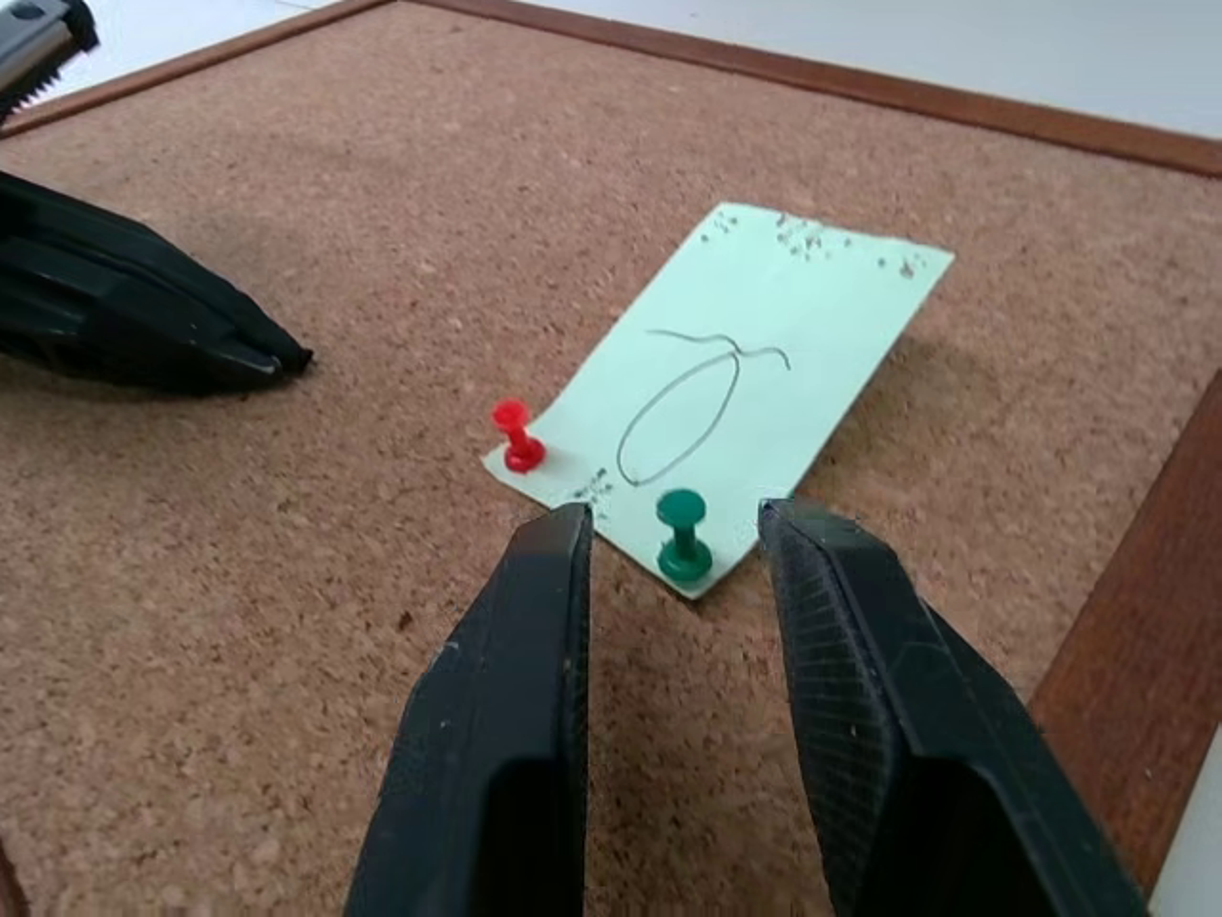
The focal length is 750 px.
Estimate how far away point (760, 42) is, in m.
0.298
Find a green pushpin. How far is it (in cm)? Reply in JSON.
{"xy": [680, 533], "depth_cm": 10.8}
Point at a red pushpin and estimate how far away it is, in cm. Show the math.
Location: (514, 432)
Endpoints: (500, 401), (532, 471)
Apparent size = √((532 - 500)² + (471 - 401)²) = 77 px
Physical size ≈ 1.4 cm
Depth = focal length × physical size / apparent size = 750 × 1.4 / 77 = 13.6 cm
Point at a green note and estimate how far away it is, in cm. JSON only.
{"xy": [736, 394], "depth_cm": 12.9}
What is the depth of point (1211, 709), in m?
0.092
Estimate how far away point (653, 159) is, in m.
0.212
